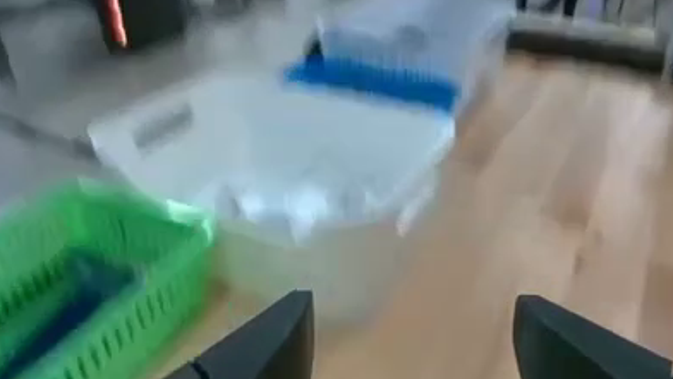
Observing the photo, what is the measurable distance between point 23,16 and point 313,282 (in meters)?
4.112

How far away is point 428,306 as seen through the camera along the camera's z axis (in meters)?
0.323

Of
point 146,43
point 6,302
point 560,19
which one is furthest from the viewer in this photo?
point 146,43

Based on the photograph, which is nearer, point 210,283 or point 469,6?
point 210,283

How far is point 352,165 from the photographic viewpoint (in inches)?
16.07

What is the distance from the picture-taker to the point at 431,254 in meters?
0.365

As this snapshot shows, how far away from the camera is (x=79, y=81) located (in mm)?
3057

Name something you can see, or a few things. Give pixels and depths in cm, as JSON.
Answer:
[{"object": "green bin", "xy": [6, 321], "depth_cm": 30.8}]

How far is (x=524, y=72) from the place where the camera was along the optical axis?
65.1cm

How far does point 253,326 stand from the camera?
0.088 metres

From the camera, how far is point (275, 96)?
418 mm

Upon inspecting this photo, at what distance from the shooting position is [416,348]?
294 mm

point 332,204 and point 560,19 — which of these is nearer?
point 332,204

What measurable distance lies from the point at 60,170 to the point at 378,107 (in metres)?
2.171

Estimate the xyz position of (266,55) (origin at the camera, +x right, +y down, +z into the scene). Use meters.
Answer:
(-0.399, -0.775, 3.338)

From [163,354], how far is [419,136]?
0.673 feet

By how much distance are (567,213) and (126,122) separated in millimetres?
311

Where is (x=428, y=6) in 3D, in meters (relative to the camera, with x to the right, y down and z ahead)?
(0.105, -0.207, 0.641)
